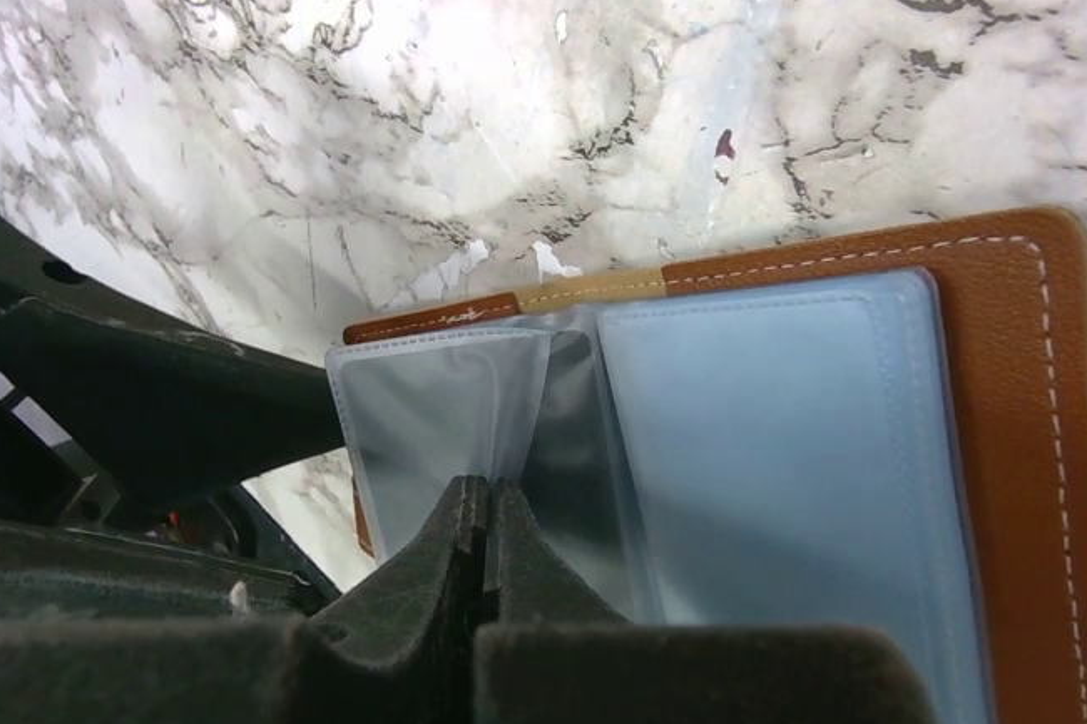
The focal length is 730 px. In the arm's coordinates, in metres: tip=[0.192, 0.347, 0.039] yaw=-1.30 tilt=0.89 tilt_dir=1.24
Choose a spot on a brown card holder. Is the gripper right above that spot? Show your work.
Brown card holder: pixel (1007, 263)
Where the gripper would land: (492, 492)
Gap right in the image ~ 0.076 m
Gap up in the image ~ 0.057 m
Image right, in the arm's axes = (cos(yaw), sin(yaw)) = (cos(-1.30), sin(-1.30)) = (0.267, -0.964)
Image up, in the arm's axes = (-sin(yaw), cos(yaw)) = (0.964, 0.267)
Move = gap right * image right + gap up * image up = 0.076 * (0.267, -0.964) + 0.057 * (0.964, 0.267) = (0.075, -0.058) m
Target = tip + move = (0.192, 0.347) + (0.075, -0.058) = (0.267, 0.289) m
Length of the move = sqrt(0.075**2 + (-0.058)**2) = 0.095 m
Lined up (within 0.02 m)? 0.095 >= 0.02, so no
